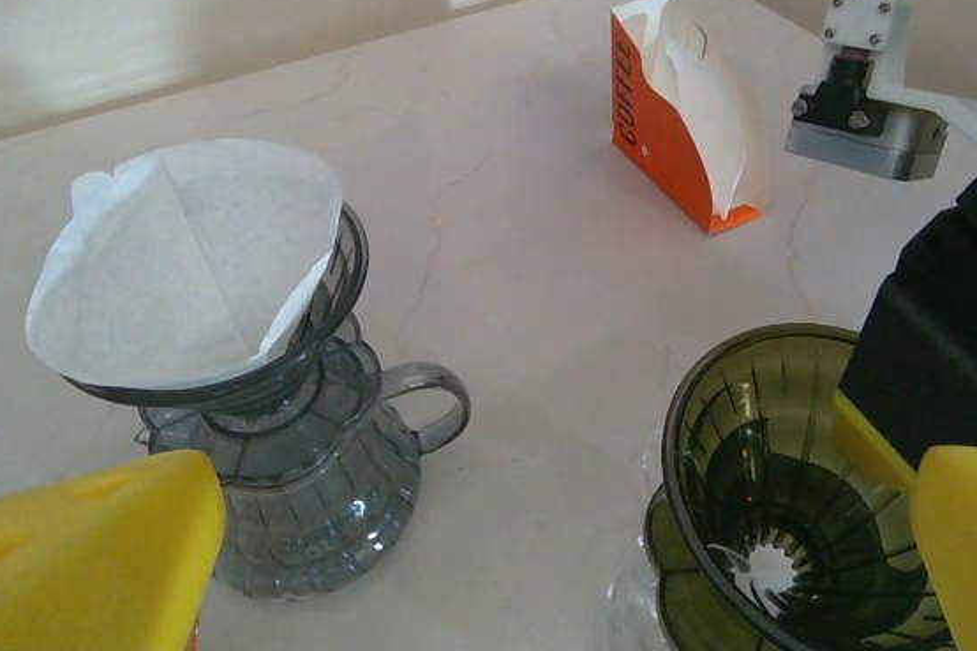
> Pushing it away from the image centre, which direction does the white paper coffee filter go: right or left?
left
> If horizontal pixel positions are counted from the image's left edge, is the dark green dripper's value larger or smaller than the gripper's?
larger
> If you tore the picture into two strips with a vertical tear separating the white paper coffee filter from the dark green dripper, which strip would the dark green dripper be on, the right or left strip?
right
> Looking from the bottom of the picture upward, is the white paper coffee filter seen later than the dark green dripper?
yes
